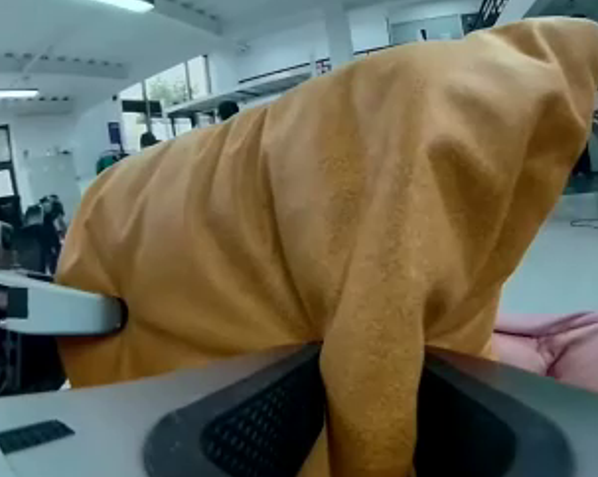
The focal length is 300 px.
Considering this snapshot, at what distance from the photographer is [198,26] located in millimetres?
2841

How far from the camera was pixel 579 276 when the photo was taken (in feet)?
5.027

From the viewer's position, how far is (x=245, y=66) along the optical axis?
20.203 feet

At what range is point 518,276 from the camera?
1.835 meters

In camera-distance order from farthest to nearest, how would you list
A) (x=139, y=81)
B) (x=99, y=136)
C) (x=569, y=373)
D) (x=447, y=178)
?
1. (x=99, y=136)
2. (x=139, y=81)
3. (x=569, y=373)
4. (x=447, y=178)

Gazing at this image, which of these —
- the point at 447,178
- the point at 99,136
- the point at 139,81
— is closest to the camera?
the point at 447,178

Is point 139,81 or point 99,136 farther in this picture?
point 99,136

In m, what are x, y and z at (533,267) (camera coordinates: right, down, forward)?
(1.790, 0.279, 1.869)

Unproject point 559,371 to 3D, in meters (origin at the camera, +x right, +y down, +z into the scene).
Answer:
(0.274, 0.160, 0.241)

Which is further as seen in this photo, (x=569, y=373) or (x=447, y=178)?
(x=569, y=373)

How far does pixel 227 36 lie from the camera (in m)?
3.149

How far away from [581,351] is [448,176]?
1.034 ft

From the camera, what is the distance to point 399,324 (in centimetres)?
8.6

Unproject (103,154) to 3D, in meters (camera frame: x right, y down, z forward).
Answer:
(-3.875, -1.502, 5.409)

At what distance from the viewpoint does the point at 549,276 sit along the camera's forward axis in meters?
1.684

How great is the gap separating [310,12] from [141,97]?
16.524 feet

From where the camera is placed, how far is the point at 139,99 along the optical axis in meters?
6.086

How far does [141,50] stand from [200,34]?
102.0cm

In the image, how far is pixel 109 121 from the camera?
17.819 ft

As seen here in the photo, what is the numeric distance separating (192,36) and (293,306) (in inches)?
169.15

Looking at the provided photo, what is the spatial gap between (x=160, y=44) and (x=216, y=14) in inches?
38.22

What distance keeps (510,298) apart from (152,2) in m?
3.503
